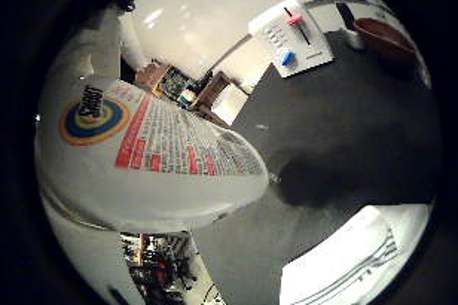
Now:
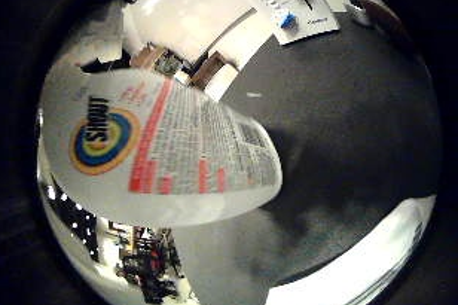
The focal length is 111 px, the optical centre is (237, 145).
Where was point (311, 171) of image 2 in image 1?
[303, 184]
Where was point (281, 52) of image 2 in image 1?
[282, 84]
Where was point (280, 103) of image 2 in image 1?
[282, 135]
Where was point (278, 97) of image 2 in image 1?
[281, 130]
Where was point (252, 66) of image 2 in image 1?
[257, 95]
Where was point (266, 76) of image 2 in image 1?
[271, 109]
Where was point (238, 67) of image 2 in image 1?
[241, 86]
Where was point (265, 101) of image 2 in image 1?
[271, 133]
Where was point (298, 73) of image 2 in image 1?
[295, 109]
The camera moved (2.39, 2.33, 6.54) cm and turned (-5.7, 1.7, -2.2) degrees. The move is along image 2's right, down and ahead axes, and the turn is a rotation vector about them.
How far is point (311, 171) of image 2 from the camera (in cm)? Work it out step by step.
In image 1: (303, 184)
Lens distortion: too large to triangulate
Depth by eye ≈ 9.1 cm
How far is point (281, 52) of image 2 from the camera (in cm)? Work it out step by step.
In image 1: (282, 84)
Lens distortion: too large to triangulate
Depth by eye ≈ 20.8 cm
